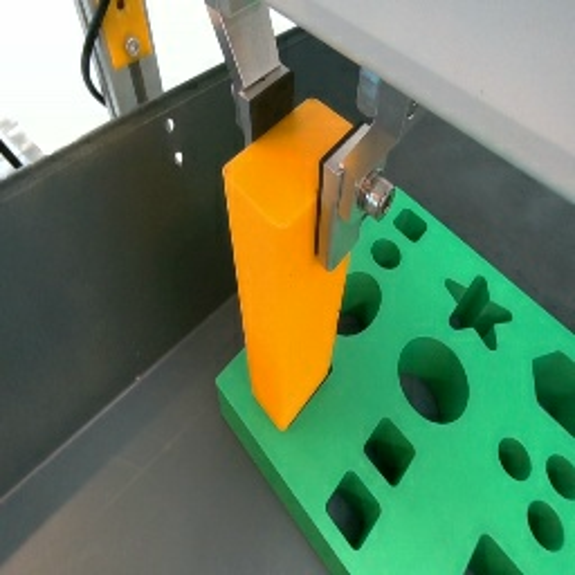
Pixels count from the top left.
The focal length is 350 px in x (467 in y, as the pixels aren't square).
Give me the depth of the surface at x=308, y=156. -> 5.1 in or so.
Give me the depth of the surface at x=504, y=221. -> 13.4 in or so.
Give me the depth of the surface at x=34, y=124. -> 11.4 in or so.
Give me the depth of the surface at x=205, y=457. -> 10.8 in or so.
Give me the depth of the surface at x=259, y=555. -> 9.7 in or so.
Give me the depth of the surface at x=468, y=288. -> 11.8 in or so.
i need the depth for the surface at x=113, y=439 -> The camera is 10.9 in from the surface at x=113, y=439.
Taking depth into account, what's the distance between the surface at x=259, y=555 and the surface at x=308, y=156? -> 8.5 in or so.
